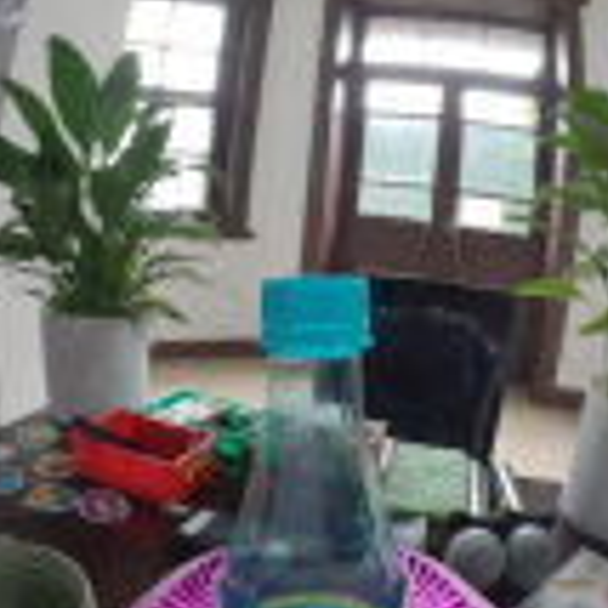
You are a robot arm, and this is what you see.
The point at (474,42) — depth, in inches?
157.8 inches
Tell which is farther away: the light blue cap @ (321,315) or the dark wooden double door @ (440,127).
the dark wooden double door
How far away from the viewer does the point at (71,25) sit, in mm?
1359 millimeters
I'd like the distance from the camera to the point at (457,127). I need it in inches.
165.5 inches
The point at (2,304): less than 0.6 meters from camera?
no
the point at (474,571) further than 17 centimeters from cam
yes
